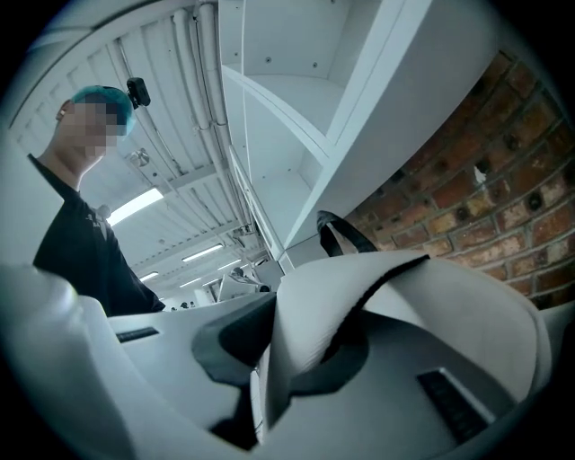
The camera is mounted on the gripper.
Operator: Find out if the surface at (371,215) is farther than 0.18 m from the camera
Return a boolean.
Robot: true
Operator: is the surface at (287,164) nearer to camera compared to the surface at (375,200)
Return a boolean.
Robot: false
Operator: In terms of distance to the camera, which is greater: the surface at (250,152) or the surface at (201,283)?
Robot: the surface at (201,283)
